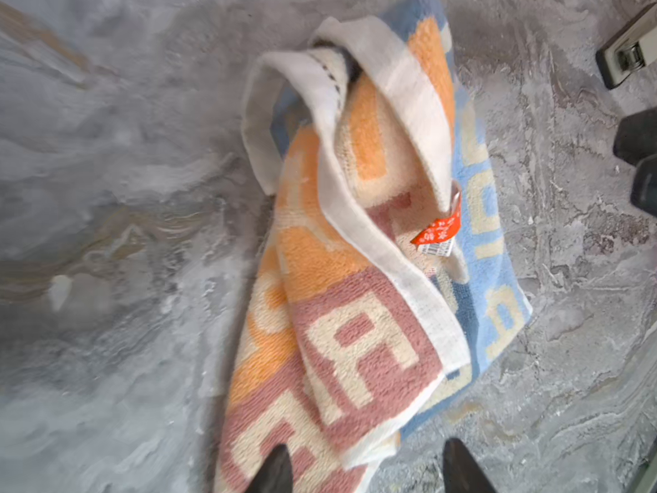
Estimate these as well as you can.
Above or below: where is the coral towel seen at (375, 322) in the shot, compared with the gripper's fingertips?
above
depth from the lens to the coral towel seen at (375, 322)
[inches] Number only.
6.1
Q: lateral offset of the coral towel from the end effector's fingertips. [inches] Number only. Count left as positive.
-0.2
